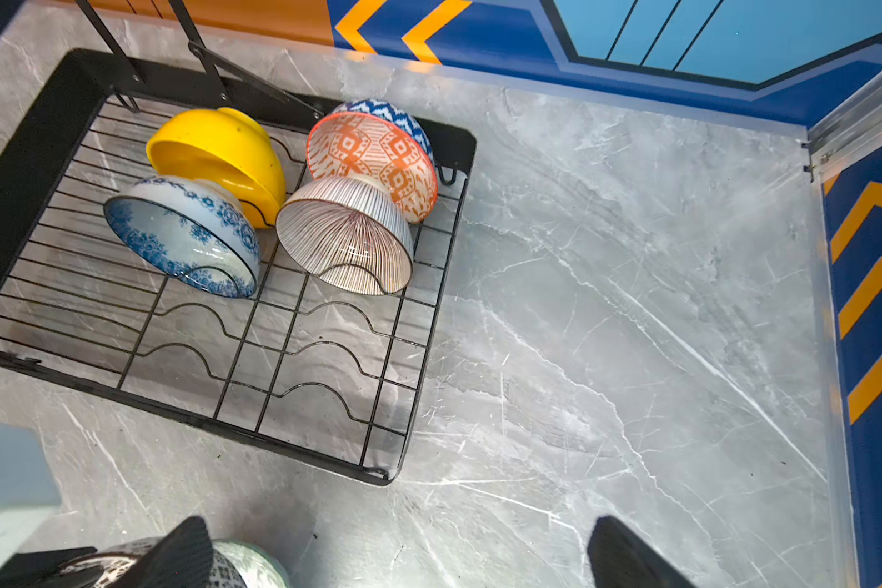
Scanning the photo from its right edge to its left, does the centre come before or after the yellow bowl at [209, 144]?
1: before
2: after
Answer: 1
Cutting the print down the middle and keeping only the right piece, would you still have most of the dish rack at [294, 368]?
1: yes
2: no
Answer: 2
